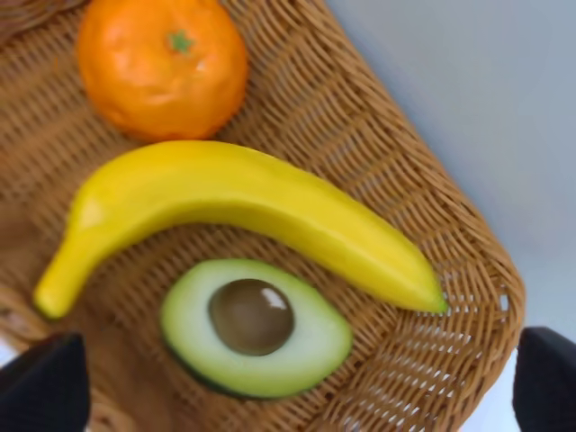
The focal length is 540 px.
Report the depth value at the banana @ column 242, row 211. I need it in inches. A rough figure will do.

It's about 10 inches away.

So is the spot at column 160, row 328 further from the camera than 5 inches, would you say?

yes

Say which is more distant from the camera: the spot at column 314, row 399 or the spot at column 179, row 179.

Farther: the spot at column 314, row 399

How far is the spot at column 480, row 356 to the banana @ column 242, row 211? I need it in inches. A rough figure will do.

I get 6 inches.

